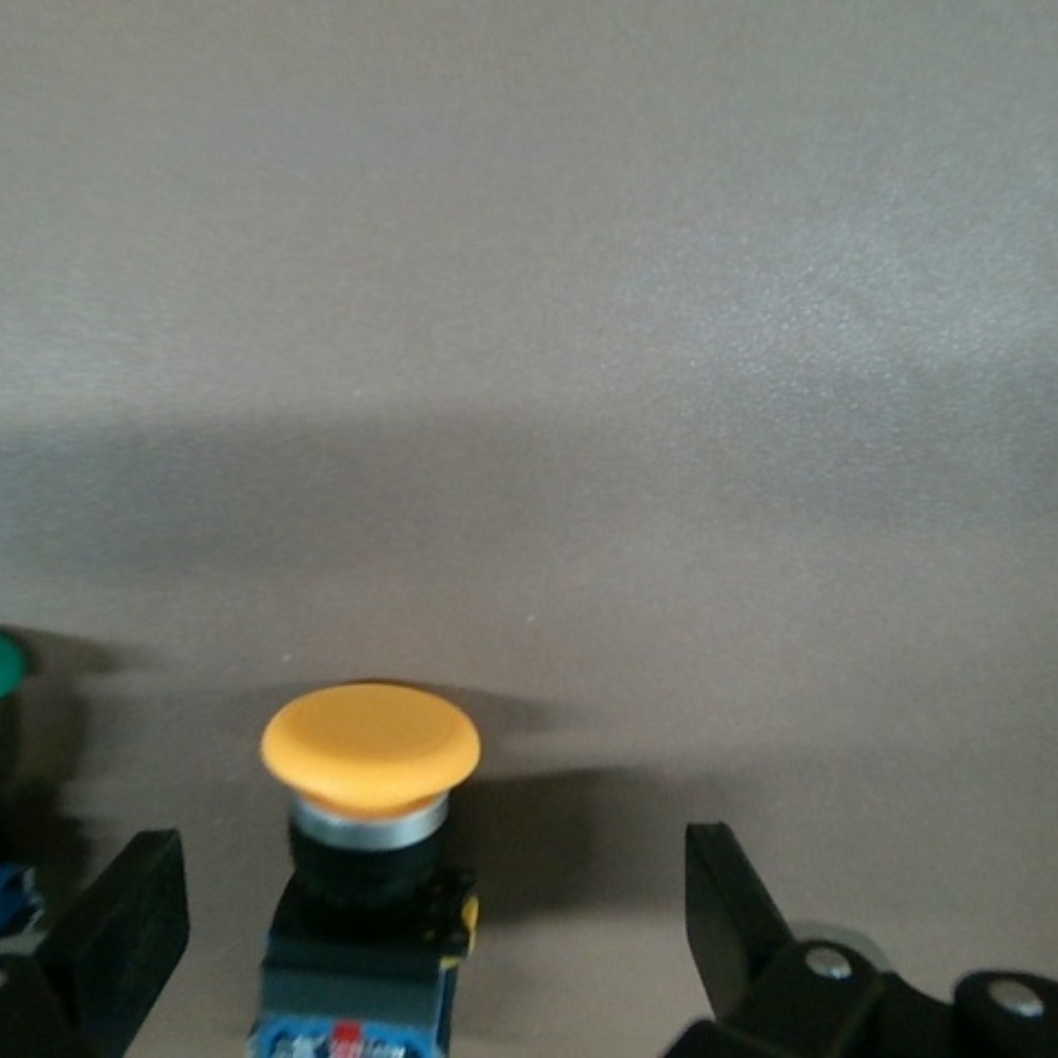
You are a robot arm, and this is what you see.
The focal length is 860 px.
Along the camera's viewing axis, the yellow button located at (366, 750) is 0.153 metres out.
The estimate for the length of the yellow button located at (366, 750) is 0.039 metres.
